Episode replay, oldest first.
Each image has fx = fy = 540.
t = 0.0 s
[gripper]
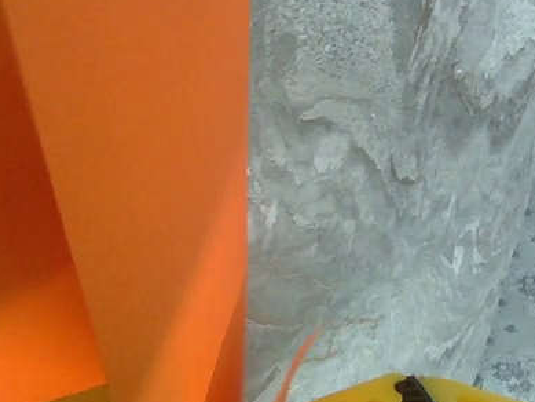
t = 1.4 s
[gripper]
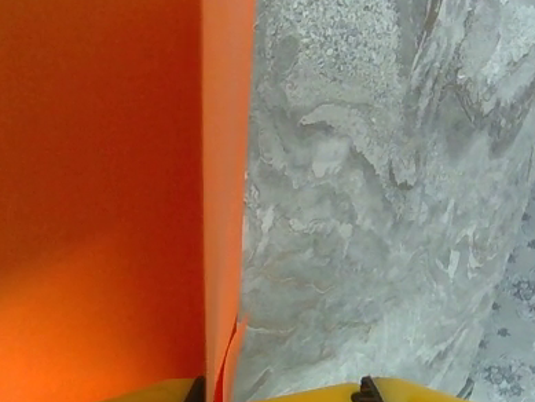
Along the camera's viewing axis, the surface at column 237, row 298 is 17 centimetres out.
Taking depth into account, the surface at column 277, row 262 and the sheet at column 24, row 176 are 11 centimetres apart.
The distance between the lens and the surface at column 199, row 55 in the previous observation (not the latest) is 12 centimetres.
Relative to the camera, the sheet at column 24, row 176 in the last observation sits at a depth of 9 centimetres.
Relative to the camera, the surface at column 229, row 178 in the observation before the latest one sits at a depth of 15 centimetres.
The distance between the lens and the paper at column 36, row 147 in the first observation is 9 centimetres.
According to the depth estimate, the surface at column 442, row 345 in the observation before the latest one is 43 centimetres from the camera.
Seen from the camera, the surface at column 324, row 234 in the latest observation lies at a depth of 21 centimetres.
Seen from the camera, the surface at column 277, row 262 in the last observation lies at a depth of 19 centimetres.
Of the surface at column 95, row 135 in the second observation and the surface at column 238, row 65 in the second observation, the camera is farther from the surface at column 238, row 65 in the second observation.
